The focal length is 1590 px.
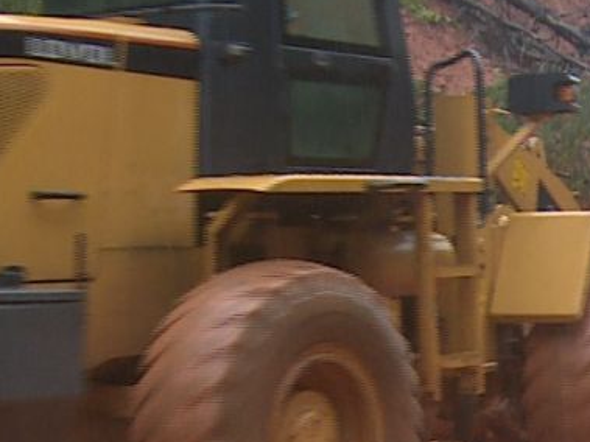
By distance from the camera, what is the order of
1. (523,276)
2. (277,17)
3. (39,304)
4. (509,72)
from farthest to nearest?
(509,72) > (523,276) > (277,17) > (39,304)

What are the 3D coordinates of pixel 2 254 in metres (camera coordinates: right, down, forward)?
(-0.97, 0.11, 5.43)

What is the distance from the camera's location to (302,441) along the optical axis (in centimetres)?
585

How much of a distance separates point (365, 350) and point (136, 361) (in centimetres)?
85

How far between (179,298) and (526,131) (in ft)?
9.00

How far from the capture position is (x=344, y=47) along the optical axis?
664cm

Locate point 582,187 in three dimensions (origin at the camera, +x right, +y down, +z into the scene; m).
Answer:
(2.79, -0.33, 15.26)

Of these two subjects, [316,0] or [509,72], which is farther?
[509,72]

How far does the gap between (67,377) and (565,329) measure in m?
2.96

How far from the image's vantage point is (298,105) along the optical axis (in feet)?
20.8

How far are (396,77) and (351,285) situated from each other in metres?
1.27

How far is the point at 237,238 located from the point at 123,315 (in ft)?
1.95

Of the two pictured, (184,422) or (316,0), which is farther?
(316,0)

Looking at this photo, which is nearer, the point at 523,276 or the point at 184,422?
the point at 184,422

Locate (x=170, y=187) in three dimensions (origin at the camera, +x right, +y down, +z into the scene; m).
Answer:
(-0.46, -0.12, 5.98)

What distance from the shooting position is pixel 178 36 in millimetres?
6047

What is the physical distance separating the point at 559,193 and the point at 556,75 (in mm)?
1083

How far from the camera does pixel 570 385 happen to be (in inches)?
290

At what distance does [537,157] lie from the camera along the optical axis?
8459 millimetres

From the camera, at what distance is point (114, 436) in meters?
5.94

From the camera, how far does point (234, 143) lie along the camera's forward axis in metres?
6.13

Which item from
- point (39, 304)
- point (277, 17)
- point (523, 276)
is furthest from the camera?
point (523, 276)

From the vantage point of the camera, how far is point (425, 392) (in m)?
6.81
